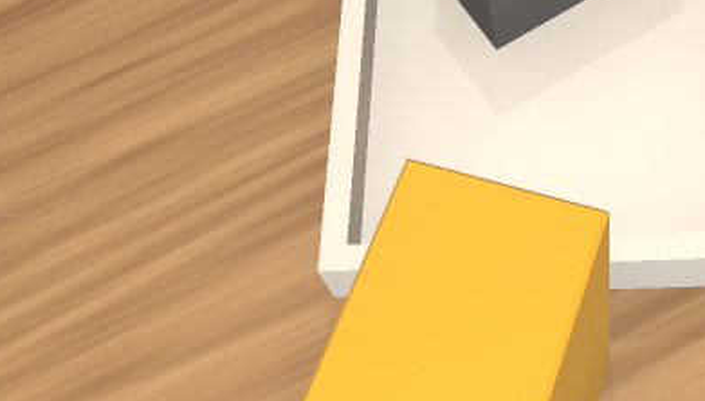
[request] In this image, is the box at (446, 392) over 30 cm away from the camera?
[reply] no
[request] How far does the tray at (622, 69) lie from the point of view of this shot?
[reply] 25.1 cm
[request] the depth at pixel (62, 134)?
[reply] 28.5 cm
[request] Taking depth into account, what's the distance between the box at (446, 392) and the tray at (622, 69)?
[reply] 13.3 cm
